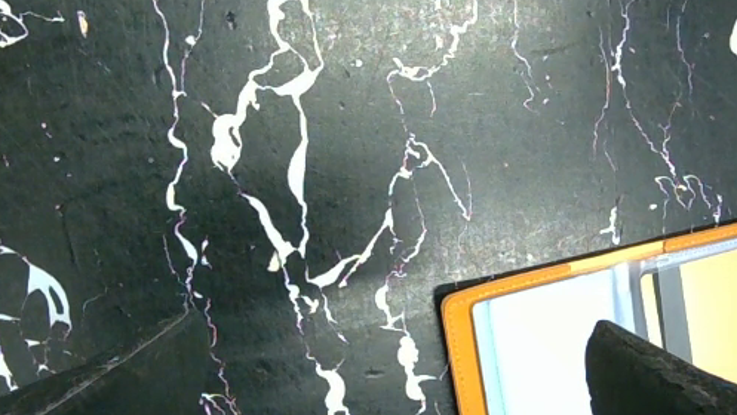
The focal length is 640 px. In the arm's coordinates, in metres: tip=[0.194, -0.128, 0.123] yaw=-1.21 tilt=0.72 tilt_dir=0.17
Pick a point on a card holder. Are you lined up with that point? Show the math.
Card holder: at (690, 291)
Where the gripper would land if lowered vertically: (350, 252)
Gap right in the picture ≈ 0.144 m
Gap up in the picture ≈ -0.019 m
Picture right, in the arm's axes = (cos(yaw), sin(yaw)) = (cos(-1.21), sin(-1.21)) = (0.353, -0.936)
Picture up, in the arm's axes = (-sin(yaw), cos(yaw)) = (0.936, 0.353)
Move = gap right * picture right + gap up * picture up = 0.144 * (0.353, -0.936) + (-0.019) * (0.936, 0.353) = (0.033, -0.141) m
New position = tip + move = (0.194, -0.128) + (0.033, -0.141) = (0.227, -0.269) m
Distance to move = sqrt(0.033^2 + (-0.141)^2) = 0.145 m
Lined up (within 0.02 m)? 0.145 >= 0.02, so no
